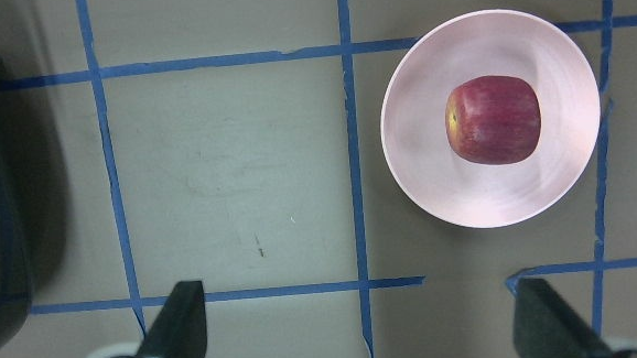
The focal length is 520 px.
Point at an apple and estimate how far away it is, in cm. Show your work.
Pixel: (493, 112)
Opposite edges: (445, 120), (540, 120)
Apparent span = 540 - 445 = 95 px
True span: about 7.6 cm
Depth = focal length * true span / apparent span = 520 * 7.6 / 95 = 41.6 cm
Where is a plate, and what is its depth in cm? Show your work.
Pixel: (483, 42)
Opposite edges: (411, 198), (570, 38)
Apparent span = sqrt((570 - 411)^2 + (198 - 38)^2) = 226 px
True span: about 19.5 cm
Depth = focal length * true span / apparent span = 520 * 19.5 / 226 = 44.9 cm
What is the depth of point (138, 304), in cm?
53.6
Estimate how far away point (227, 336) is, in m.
0.543
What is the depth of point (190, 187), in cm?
50.6
